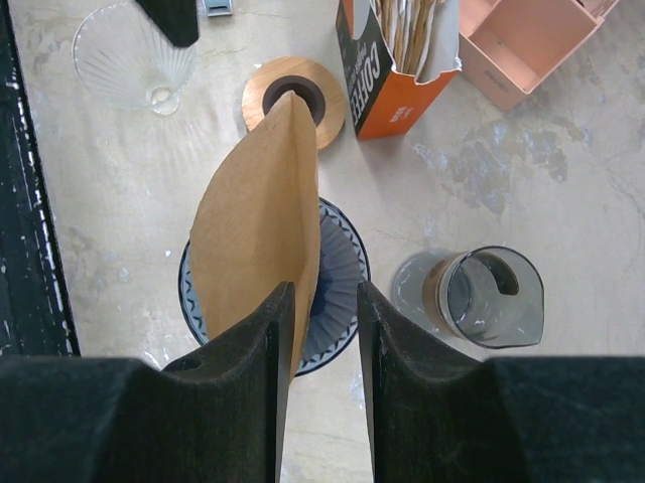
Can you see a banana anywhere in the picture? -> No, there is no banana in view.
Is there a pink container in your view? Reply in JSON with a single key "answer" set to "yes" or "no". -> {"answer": "yes"}
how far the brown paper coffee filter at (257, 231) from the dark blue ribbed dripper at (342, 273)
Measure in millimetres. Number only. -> 69
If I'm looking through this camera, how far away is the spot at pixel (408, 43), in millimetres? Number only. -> 315
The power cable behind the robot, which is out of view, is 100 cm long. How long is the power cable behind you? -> 100 cm
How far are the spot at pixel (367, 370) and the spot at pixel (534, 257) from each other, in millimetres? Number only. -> 373
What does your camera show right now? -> Black gripper fingers are around a brown paper filter over a blue ribbed dripper, with glassware, an open box of filters and a pink container on a pale, stained surface.
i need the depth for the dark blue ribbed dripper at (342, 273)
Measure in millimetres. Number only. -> 202
